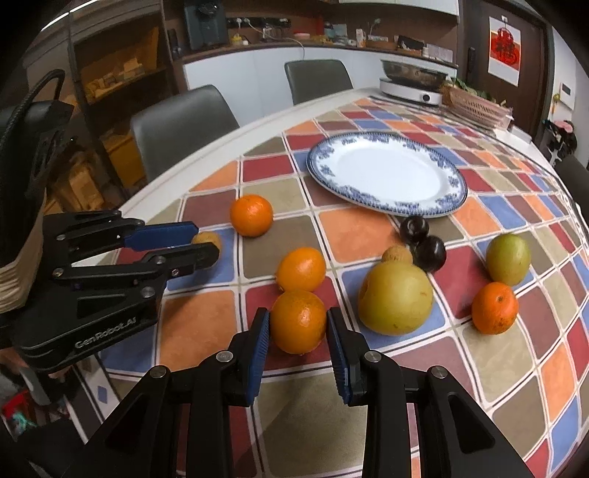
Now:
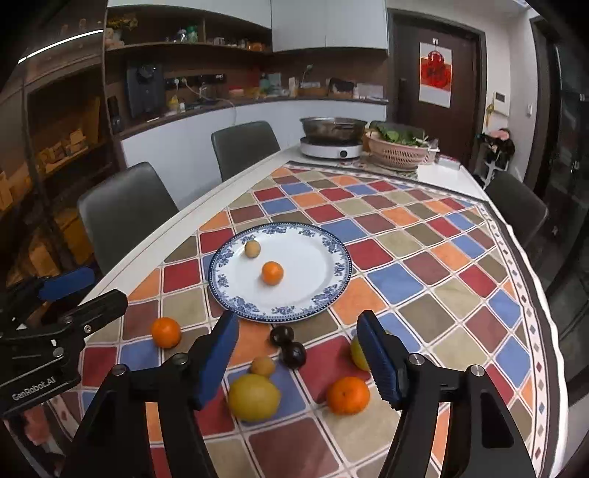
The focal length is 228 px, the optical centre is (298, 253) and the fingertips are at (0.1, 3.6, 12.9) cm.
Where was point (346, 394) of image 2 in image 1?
[502, 300]
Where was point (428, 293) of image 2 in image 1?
[530, 230]
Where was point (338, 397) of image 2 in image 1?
[492, 303]
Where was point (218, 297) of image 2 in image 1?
[325, 183]
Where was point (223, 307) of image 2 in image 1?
[334, 193]
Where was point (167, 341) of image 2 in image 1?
[253, 228]
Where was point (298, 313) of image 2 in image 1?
[426, 209]
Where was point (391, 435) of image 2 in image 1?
[524, 365]
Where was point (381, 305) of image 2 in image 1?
[496, 227]
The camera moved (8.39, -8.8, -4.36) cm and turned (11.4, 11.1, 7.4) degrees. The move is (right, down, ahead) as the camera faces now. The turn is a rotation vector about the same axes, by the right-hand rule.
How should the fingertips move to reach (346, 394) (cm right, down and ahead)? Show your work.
In image 1: (502, 300)
Lens distortion: too large to triangulate
Depth: about 17.3 cm
Right of the camera: about 4.4 cm
Down from the camera: about 12.8 cm
From the fingertips = (right, down, depth) - fingertips = (4.4, 12.8, 17.3) - (0.1, 3.6, 12.9) = (4.3, 9.2, 4.4) cm
Between the fingers? no
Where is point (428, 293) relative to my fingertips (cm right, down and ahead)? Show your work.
In image 1: (530, 230)
Lens distortion: too large to triangulate
Depth: about 29.8 cm
Right of the camera: about 19.6 cm
Down from the camera: about 6.1 cm
From the fingertips = (right, down, depth) - fingertips = (19.6, 6.1, 29.8) - (0.1, 3.6, 12.9) = (19.5, 2.5, 16.9) cm
Between the fingers? no
